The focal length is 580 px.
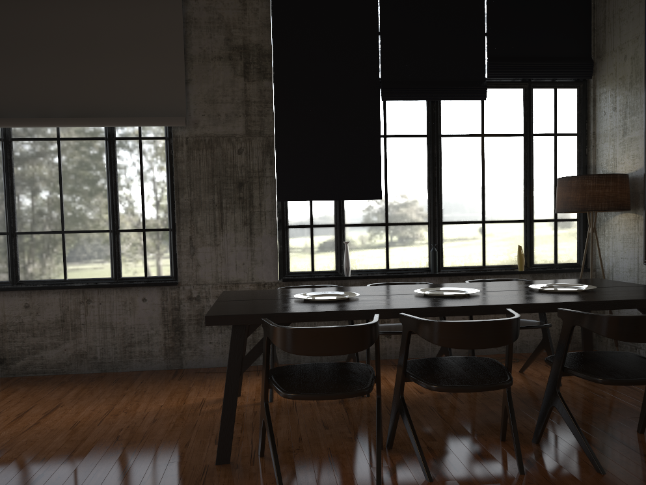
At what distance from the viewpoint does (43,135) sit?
255 inches

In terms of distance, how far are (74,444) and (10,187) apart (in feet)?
11.3

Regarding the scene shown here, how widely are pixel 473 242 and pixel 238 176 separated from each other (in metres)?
2.90

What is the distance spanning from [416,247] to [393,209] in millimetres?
523

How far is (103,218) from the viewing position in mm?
6549

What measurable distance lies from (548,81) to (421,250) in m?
2.53

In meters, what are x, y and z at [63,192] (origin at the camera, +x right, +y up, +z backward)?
(-2.91, 0.56, -6.50)

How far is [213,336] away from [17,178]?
9.17 feet

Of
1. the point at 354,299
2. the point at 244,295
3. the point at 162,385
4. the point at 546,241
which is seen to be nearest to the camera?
the point at 354,299

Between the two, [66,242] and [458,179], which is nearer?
[66,242]

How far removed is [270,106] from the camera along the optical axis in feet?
21.7

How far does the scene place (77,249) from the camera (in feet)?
21.4

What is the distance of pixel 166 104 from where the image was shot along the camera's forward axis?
645 centimetres

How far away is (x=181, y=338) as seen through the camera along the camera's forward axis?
6554 millimetres

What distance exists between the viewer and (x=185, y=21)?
6.50m

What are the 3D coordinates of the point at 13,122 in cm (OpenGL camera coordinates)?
(-329, 128, -620)

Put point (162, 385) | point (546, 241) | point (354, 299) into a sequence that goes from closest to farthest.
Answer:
point (354, 299) → point (162, 385) → point (546, 241)

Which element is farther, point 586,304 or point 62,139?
point 62,139

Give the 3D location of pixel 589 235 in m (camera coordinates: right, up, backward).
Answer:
(2.94, 0.07, -6.38)

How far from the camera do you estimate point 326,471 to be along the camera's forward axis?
12.0 ft

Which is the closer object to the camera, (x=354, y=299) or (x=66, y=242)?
(x=354, y=299)

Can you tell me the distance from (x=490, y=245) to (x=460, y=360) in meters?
3.23

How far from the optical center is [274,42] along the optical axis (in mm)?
6616
